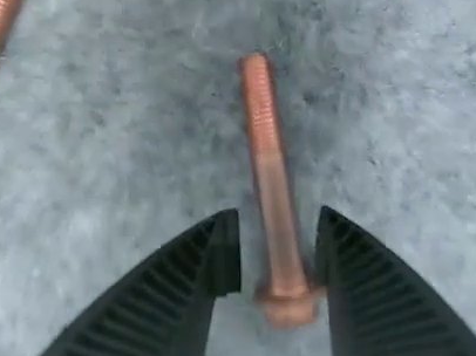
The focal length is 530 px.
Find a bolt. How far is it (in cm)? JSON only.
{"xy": [266, 166], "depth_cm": 14.6}
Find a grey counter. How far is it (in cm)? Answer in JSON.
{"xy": [462, 31], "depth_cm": 15.0}
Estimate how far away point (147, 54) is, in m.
0.15
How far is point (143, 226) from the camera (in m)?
0.16
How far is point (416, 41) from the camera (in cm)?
15.1
